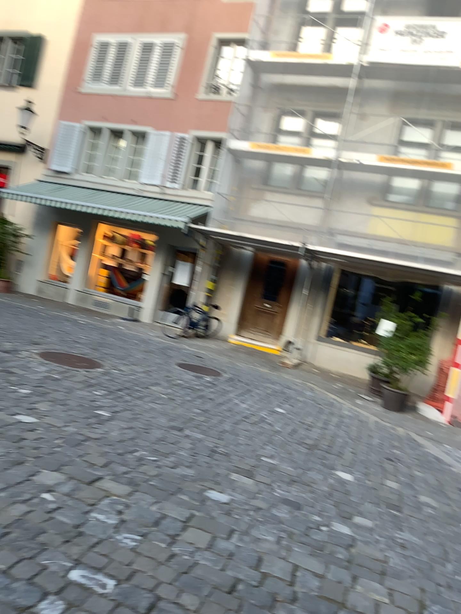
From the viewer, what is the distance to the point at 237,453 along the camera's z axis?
4188 mm

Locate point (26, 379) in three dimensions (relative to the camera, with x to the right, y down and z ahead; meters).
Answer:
(-1.91, 0.74, 4.78)

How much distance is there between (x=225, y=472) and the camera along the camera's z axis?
3.66 metres

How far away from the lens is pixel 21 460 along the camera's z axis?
117 inches

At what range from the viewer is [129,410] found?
4637 millimetres

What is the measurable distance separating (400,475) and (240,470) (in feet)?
6.04

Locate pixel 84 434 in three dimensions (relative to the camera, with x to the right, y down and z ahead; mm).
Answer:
(-1050, 965, 3670)

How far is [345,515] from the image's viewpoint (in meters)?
3.39

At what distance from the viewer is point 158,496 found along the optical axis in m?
2.96

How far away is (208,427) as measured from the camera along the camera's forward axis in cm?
477

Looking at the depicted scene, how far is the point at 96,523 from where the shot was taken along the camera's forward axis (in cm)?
249

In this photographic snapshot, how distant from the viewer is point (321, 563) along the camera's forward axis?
2662mm

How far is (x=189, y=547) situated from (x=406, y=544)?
1.50m

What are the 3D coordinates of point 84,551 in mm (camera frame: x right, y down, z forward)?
(-638, 1102, 2232)
